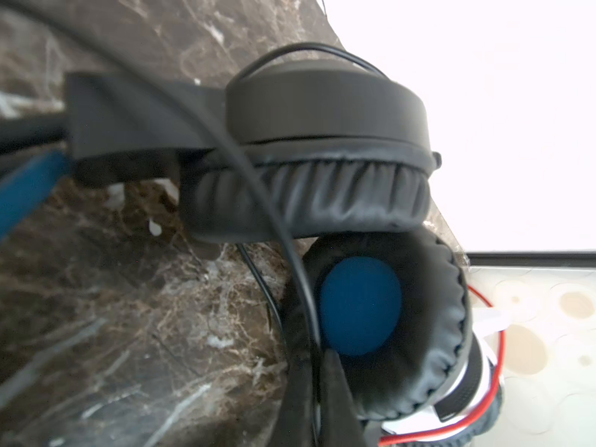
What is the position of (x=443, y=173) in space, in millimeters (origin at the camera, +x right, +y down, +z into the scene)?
(266, -85, 438)

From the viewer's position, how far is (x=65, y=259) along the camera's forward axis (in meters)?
0.093

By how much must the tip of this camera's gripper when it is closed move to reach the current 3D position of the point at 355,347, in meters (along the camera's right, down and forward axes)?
(0.022, 0.003, 0.021)

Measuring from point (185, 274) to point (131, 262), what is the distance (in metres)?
0.022

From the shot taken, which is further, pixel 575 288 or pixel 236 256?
pixel 575 288

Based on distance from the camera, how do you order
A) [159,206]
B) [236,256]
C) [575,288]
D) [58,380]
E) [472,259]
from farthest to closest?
[472,259] > [575,288] > [236,256] > [159,206] > [58,380]

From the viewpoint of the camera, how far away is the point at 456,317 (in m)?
0.095

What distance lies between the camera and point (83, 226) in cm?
9.7

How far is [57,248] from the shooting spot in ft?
0.301

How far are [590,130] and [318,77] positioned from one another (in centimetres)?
44.5

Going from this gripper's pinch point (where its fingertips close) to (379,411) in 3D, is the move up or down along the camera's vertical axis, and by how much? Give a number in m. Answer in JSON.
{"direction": "down", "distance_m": 0.020}

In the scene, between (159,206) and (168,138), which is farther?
(159,206)

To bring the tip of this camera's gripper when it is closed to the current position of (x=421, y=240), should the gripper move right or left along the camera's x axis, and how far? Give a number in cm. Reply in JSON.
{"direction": "right", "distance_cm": 5.3}

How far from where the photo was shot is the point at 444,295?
97mm

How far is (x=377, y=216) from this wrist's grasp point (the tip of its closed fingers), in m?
0.060

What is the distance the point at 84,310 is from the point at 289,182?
0.292 ft

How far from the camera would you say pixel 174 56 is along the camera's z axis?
0.408 feet

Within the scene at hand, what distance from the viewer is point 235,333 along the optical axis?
5.42 inches

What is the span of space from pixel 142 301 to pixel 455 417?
0.176 m

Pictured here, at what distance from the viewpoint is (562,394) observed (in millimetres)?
510

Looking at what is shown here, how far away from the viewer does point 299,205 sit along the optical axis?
0.224 feet

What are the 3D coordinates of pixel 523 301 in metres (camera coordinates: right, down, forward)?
(0.582, 0.187, 0.607)

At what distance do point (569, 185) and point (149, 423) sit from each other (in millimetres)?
603

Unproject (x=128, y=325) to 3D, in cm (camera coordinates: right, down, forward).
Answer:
(-6.7, 3.8, 10.5)

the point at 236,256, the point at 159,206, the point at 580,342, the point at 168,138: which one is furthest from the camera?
the point at 580,342

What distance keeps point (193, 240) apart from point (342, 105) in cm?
9.2
